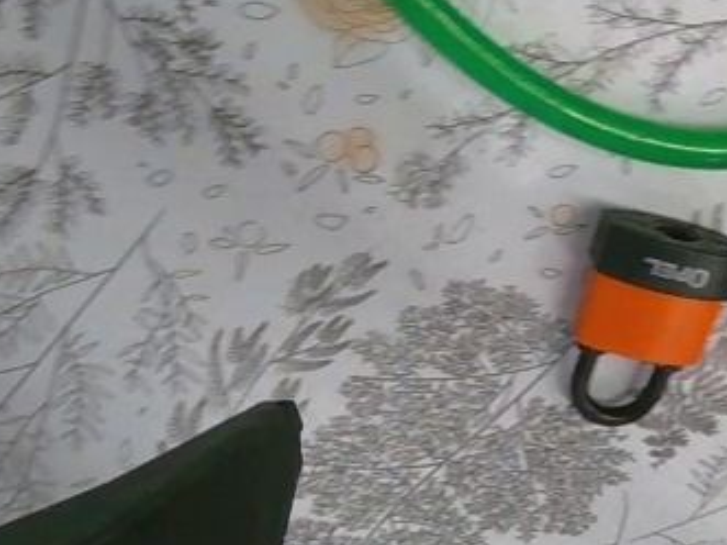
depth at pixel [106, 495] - 0.11 m
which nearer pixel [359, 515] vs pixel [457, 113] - Pixel [457, 113]
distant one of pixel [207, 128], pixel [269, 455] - Pixel [207, 128]
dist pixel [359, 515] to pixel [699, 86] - 0.18 m
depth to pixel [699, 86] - 0.27 m
